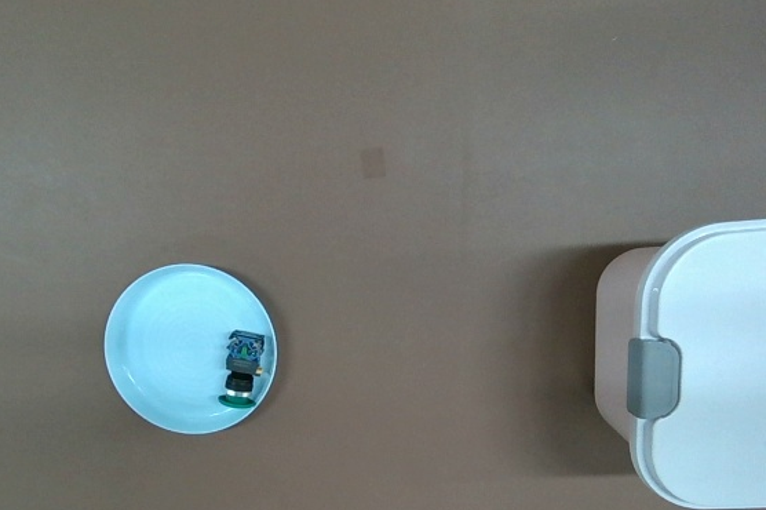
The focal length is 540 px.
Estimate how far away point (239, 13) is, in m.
0.527
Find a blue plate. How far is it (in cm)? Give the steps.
Position in the image: (174, 320)
Endpoints: (190, 265), (190, 433)
Apparent size = 433 − 265 = 168 px
Real size ≈ 18.2 cm
Depth = focal length × real size / apparent size = 540 × 18.2 / 168 = 58.5 cm
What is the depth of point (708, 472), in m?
0.431
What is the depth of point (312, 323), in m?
0.574
